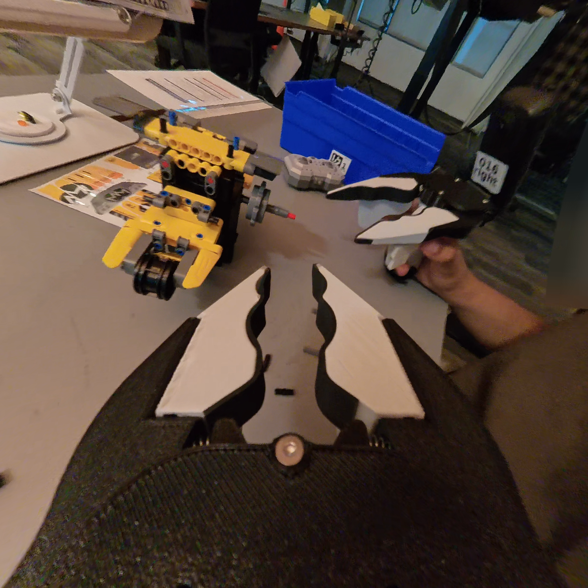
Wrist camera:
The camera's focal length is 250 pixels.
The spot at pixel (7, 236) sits 23 cm from the camera.
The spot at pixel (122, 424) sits 6 cm from the camera.
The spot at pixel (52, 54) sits 209 cm from the camera.
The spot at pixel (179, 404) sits 6 cm from the camera.
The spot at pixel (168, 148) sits 19 cm from the camera.
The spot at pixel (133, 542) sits 4 cm from the camera.
